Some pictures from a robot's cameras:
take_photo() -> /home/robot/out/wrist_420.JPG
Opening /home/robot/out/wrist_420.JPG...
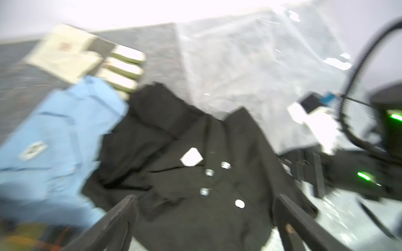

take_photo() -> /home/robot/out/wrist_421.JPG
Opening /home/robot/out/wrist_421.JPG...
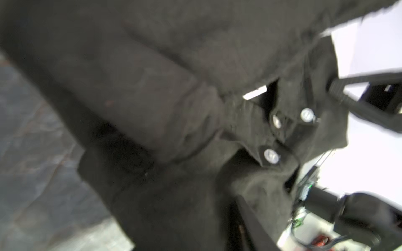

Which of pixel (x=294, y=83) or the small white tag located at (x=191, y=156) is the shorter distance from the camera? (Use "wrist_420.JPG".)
the small white tag located at (x=191, y=156)

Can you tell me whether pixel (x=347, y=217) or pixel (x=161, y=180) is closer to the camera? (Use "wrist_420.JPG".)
pixel (x=161, y=180)

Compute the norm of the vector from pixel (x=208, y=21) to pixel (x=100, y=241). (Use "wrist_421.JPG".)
15.1 cm

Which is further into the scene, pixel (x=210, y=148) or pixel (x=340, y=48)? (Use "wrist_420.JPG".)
pixel (x=340, y=48)

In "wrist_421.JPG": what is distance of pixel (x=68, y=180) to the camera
7.7 cm

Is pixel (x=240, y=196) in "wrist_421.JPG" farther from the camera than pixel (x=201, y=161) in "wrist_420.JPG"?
no

